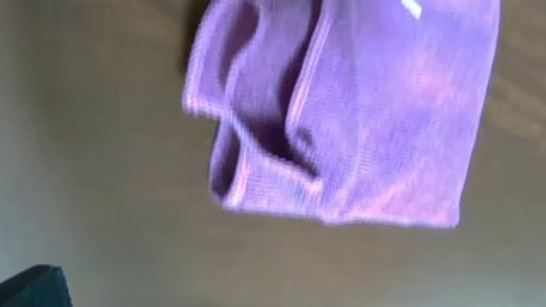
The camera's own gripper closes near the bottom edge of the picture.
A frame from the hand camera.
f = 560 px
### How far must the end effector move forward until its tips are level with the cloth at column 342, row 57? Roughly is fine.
13 centimeters forward.

